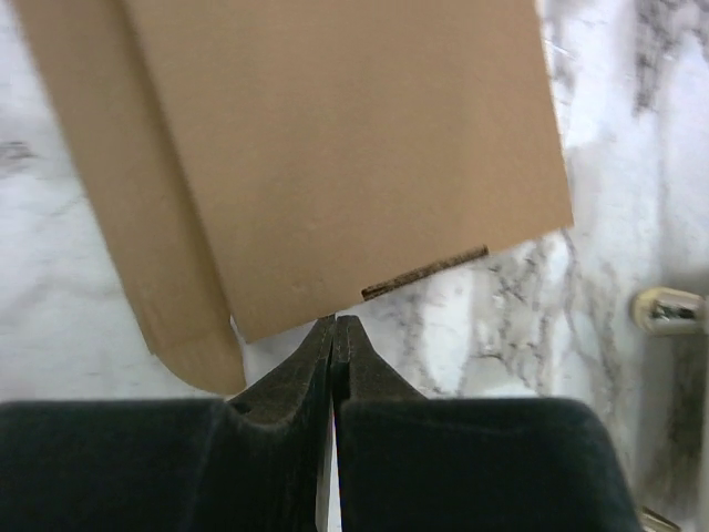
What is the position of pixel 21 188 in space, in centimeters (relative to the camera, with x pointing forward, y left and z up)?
(13.9, 10.8, 2.5)

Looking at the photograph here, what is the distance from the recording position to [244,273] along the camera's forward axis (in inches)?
6.05

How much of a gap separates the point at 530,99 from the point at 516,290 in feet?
0.278

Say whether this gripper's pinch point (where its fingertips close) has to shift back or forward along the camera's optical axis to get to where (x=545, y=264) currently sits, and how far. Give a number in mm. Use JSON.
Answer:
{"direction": "forward", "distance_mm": 59}

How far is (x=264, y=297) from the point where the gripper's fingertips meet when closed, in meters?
0.028

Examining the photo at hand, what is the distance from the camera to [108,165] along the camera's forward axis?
145 mm

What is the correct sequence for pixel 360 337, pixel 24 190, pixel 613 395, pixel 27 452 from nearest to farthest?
pixel 27 452
pixel 360 337
pixel 24 190
pixel 613 395

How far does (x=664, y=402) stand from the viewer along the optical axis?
0.247 metres

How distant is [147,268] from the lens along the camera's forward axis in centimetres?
15.2

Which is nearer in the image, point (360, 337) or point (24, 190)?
point (360, 337)

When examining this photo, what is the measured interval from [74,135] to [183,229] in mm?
45

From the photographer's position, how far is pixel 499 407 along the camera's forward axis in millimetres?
34

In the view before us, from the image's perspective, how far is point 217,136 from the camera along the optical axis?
0.473 feet

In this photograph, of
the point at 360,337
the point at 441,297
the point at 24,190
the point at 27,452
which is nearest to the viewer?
the point at 27,452

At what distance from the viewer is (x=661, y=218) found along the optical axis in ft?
0.747

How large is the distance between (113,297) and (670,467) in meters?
0.310

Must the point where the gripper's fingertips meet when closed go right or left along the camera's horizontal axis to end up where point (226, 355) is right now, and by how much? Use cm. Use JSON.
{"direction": "left", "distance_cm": 4.2}

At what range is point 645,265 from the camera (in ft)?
0.749

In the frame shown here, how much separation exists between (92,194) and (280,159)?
0.210 feet

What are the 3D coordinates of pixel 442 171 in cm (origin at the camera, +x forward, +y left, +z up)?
(16.2, -3.2, 3.6)

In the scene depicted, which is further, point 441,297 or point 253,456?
point 441,297

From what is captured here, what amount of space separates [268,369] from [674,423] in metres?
0.240

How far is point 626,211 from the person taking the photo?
0.219m

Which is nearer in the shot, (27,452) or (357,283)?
(27,452)

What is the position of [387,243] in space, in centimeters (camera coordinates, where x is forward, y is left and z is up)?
(16.2, -1.1, 0.9)

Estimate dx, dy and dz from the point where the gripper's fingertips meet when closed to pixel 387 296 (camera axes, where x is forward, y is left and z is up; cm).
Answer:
(3.5, -2.0, 0.6)

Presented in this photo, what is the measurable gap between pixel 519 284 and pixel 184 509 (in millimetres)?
196
